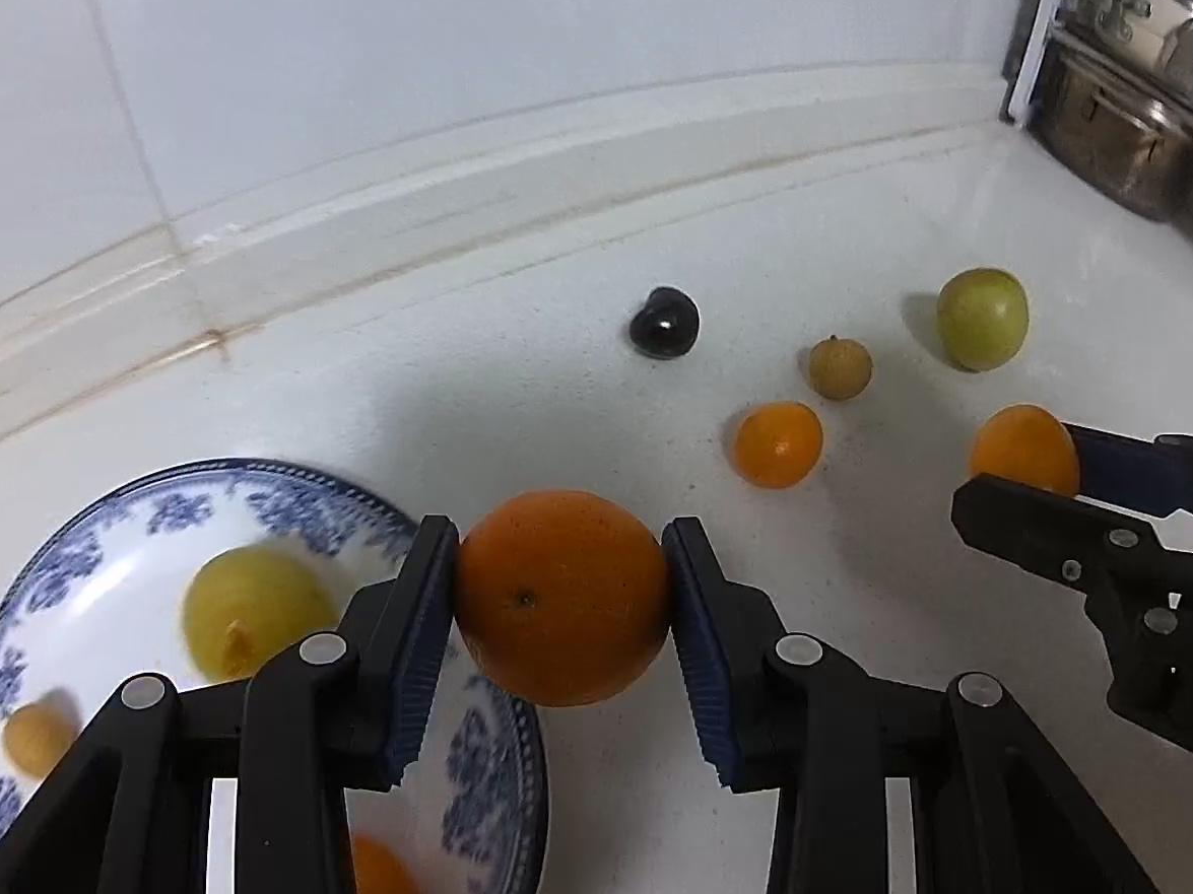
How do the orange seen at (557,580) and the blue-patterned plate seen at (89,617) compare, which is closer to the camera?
The orange.

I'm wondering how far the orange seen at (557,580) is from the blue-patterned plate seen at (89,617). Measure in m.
0.194 metres.

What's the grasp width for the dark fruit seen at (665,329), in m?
0.027 metres.

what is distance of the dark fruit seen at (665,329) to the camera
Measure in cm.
24.6 centimetres.

